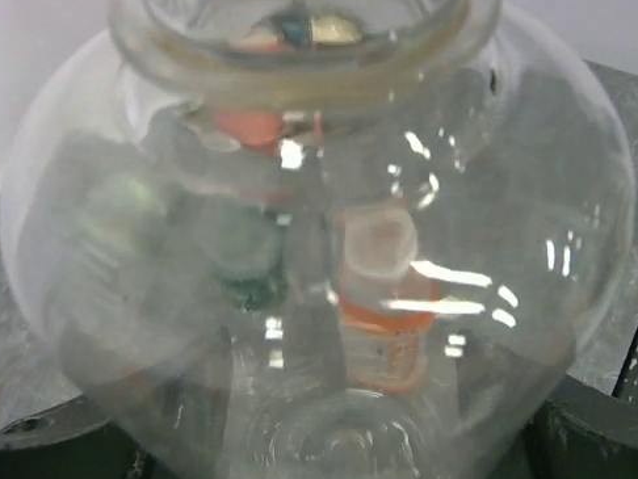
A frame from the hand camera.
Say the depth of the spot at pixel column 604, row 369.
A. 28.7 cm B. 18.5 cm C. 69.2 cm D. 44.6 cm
D. 44.6 cm
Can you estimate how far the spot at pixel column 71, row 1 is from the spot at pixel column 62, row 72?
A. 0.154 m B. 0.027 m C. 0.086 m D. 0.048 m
C. 0.086 m
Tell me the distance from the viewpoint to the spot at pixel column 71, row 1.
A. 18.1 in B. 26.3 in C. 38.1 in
B. 26.3 in
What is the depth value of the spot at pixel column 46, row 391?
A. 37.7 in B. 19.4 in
B. 19.4 in
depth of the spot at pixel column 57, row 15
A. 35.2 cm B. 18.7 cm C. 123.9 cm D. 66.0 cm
D. 66.0 cm
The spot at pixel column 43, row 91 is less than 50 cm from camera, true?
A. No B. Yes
A. No
